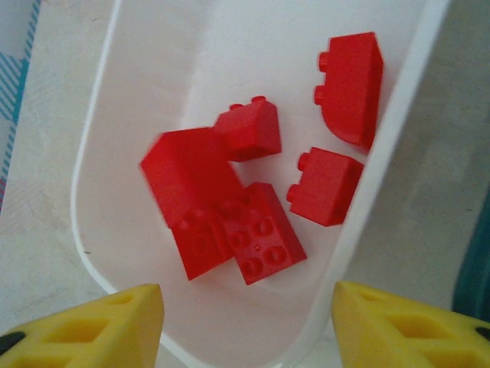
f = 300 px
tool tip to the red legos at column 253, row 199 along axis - 7.3 cm
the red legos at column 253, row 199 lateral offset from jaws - right 0.4 cm
